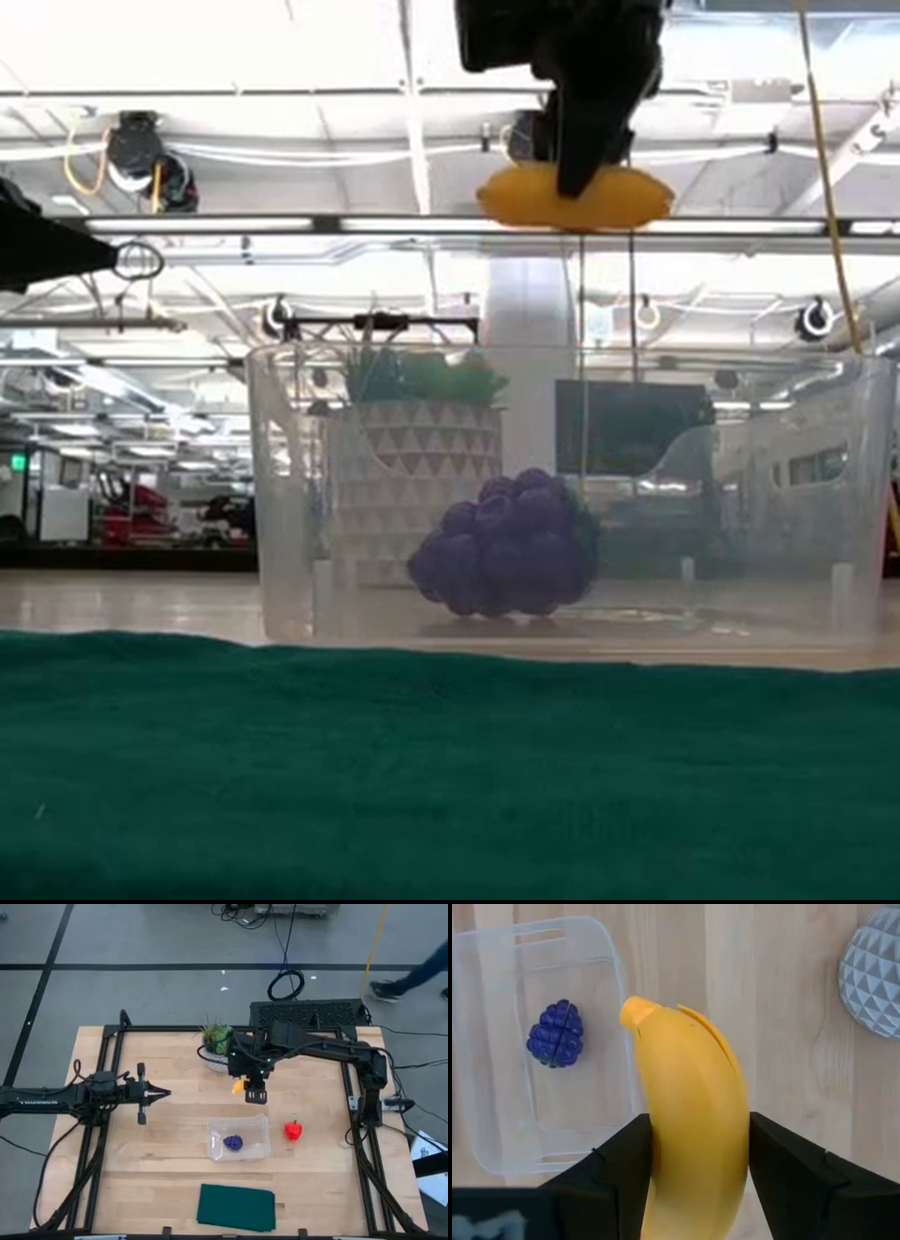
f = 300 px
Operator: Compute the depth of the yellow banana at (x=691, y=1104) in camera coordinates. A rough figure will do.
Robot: 9 centimeters
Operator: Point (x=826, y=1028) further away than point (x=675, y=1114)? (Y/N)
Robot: Y
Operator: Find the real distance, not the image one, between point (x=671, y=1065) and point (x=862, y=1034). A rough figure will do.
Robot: 28 centimeters
